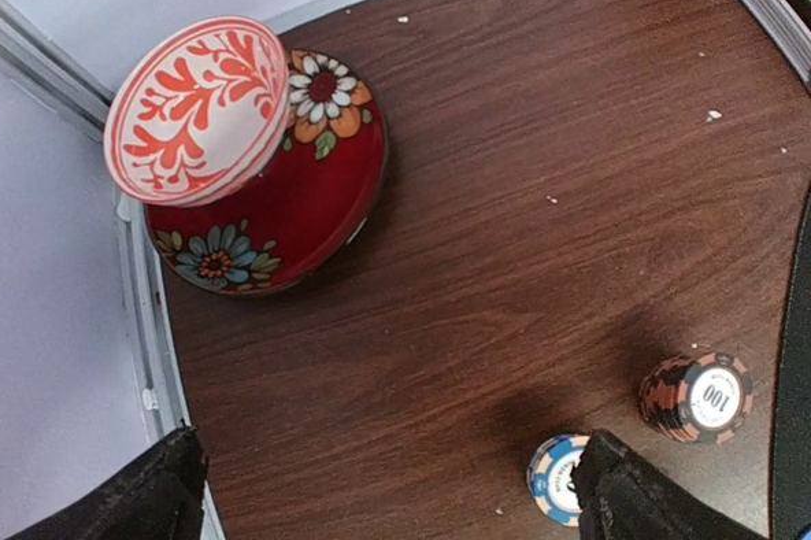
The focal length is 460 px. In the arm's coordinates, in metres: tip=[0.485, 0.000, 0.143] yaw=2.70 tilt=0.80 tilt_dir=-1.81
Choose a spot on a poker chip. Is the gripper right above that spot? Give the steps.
Poker chip: at (693, 399)
Where the gripper would land: (442, 423)
Gap right in the image: about 0.114 m
Gap up in the image: about 0.003 m
Image right, in the arm's axes = (cos(yaw), sin(yaw)) = (cos(2.70), sin(2.70)) = (-0.904, 0.427)
Image up, in the arm's axes = (-sin(yaw), cos(yaw)) = (-0.427, -0.904)
Move = gap right * image right + gap up * image up = 0.114 * (-0.904, 0.427) + 0.003 * (-0.427, -0.904) = (-0.104, 0.046) m
Target = tip + move = (0.485, 0.000) + (-0.104, 0.046) = (0.381, 0.046) m
Distance to move = sqrt((-0.104)^2 + 0.046^2) = 0.114 m
Lined up (within 0.02 m)? 0.114 >= 0.02, so no
